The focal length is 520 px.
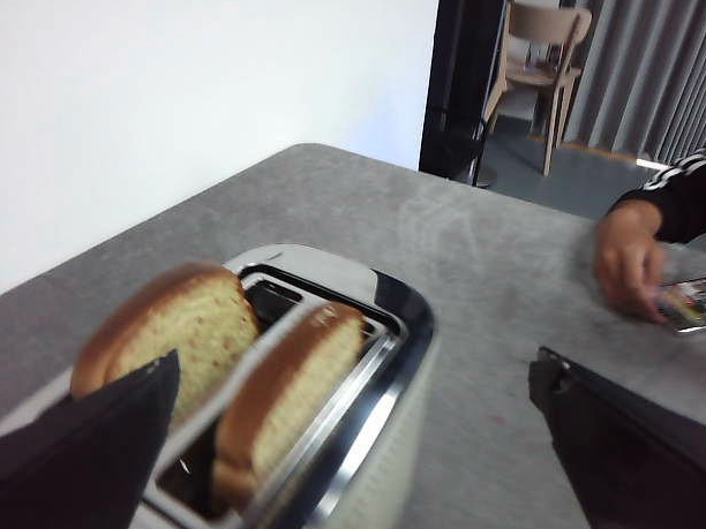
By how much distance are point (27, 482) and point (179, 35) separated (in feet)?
2.39

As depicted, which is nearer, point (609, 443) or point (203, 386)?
point (609, 443)

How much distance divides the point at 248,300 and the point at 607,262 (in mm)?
506

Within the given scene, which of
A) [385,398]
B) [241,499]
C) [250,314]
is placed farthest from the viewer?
[250,314]

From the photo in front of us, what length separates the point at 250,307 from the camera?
12.73 inches

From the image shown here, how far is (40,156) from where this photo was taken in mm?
592

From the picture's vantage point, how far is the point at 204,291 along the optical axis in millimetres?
283

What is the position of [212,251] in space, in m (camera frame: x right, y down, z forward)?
(-0.188, -0.017, 0.704)

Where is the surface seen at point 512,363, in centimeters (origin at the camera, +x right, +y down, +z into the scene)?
(16.9, 10.5, 55.5)

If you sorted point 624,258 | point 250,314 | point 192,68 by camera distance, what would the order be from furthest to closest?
point 192,68 → point 624,258 → point 250,314

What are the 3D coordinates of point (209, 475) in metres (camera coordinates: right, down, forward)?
(-0.064, 0.094, 0.236)

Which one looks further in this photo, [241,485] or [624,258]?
[624,258]

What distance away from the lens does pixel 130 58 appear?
2.123 ft

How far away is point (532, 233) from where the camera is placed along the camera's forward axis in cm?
78.3

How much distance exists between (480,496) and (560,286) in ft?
1.11

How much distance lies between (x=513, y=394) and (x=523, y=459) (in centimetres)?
7.4

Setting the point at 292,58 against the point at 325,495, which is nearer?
the point at 325,495

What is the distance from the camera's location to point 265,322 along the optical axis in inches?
14.05

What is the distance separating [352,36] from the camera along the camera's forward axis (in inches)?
42.43

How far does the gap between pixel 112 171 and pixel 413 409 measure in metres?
0.55

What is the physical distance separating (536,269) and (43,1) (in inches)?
25.62

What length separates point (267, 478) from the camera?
232 mm

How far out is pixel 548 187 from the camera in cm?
284.7
